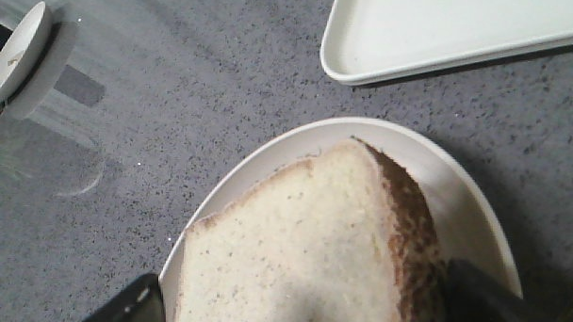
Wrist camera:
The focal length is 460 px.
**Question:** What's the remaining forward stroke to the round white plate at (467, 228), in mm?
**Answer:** 53 mm

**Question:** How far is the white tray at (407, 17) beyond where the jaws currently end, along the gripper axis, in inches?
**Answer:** 7.3 in

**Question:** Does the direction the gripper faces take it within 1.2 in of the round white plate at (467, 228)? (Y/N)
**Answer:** N

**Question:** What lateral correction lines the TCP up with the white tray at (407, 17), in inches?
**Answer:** 2.3 in to the right

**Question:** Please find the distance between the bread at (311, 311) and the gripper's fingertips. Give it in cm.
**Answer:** 1.7 cm

